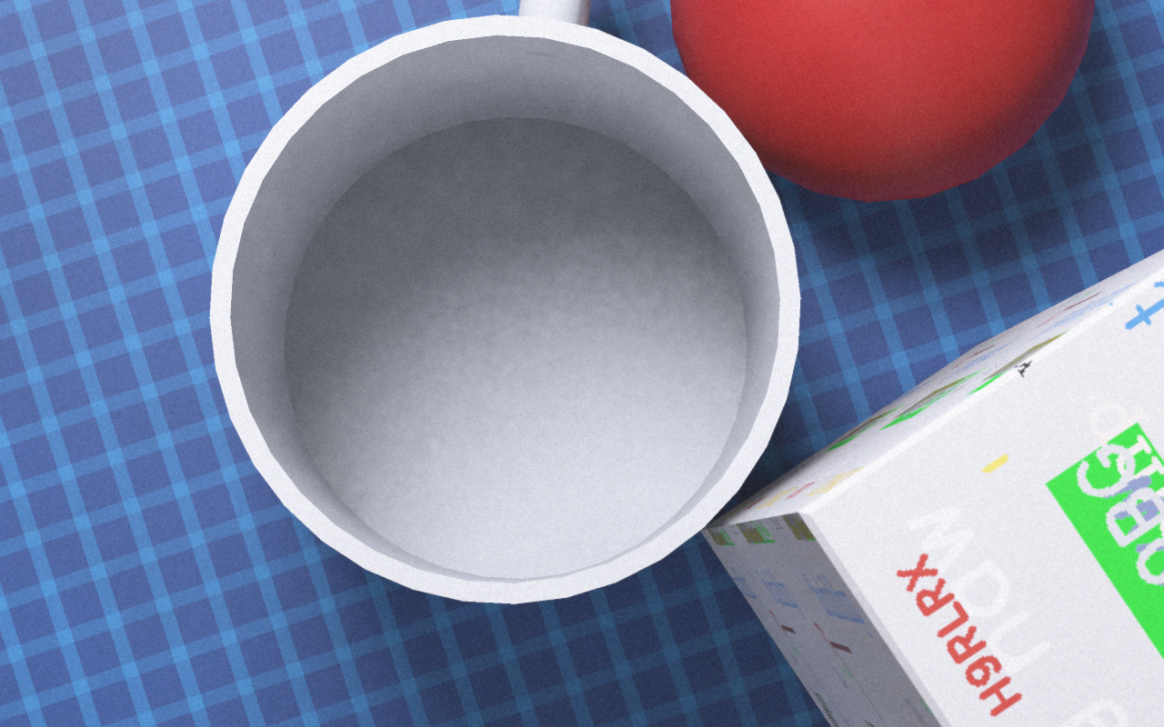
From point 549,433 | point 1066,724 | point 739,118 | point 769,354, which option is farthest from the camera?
point 549,433

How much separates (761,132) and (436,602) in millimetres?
105

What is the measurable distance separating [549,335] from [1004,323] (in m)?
0.080

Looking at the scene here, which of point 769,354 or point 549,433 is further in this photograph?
point 549,433

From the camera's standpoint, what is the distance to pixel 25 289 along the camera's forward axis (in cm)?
59.5

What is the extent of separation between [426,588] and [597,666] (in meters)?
0.102

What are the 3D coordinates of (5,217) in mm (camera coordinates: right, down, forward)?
(-101, -26, 596)

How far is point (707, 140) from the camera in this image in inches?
20.20

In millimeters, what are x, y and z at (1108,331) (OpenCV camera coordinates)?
(52, -3, 338)

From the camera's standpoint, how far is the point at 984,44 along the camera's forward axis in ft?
1.760

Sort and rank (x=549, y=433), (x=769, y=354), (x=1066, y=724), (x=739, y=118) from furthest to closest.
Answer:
(x=549, y=433), (x=739, y=118), (x=769, y=354), (x=1066, y=724)

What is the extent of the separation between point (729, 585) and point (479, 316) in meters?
0.064

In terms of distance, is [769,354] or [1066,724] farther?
[769,354]

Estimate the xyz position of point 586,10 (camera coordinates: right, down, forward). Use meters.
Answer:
(0.001, -0.060, 0.572)

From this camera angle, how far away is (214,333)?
0.497m

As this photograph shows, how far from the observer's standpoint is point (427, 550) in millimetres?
589

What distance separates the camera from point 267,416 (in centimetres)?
52.8

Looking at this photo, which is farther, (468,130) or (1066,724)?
(468,130)

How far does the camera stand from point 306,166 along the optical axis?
0.533 metres

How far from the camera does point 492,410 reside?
590mm

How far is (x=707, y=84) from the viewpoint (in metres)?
0.556

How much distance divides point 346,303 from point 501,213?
0.103 feet

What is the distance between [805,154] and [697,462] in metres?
0.067
